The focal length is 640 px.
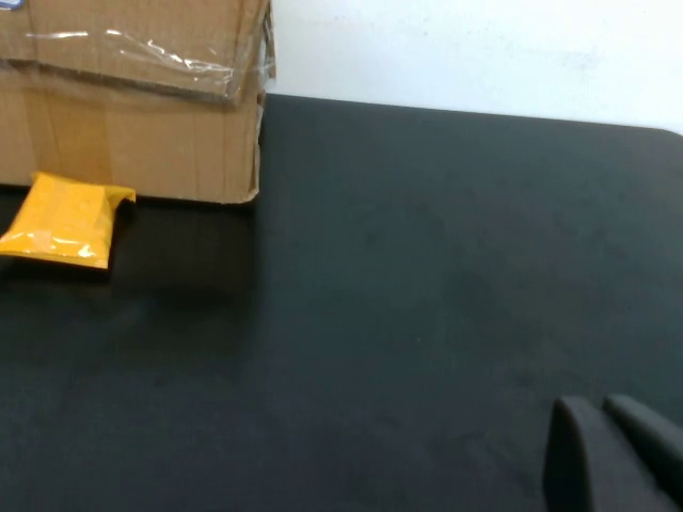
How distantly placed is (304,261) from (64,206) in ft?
0.52

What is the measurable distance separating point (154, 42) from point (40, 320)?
174 millimetres

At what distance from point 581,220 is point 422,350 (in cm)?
21.8

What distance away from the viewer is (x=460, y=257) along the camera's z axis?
1.533ft

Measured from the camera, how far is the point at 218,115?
41.6 centimetres

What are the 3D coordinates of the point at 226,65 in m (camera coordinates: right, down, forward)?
(-0.064, -0.119, 0.388)

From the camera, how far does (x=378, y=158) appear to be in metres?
0.55

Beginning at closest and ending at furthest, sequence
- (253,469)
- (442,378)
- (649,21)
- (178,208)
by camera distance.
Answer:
1. (253,469)
2. (442,378)
3. (178,208)
4. (649,21)

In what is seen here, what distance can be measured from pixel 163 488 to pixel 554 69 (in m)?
0.53

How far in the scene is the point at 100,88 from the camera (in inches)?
15.73

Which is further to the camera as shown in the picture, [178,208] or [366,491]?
[178,208]

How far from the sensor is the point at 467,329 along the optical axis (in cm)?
41.6

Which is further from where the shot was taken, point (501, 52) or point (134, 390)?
point (501, 52)

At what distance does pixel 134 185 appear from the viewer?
45.2 centimetres

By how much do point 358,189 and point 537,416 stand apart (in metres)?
0.22

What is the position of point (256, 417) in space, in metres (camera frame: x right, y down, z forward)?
(-0.040, 0.082, 0.342)

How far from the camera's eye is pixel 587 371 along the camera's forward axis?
1.334 ft

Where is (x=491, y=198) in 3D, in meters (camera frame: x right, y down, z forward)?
(0.131, -0.053, 0.529)

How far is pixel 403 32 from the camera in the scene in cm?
59.6

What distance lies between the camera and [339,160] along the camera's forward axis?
0.53 meters

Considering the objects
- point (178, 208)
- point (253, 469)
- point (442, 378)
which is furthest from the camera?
point (178, 208)

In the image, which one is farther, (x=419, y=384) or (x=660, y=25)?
(x=660, y=25)

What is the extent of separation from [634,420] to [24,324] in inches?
13.36
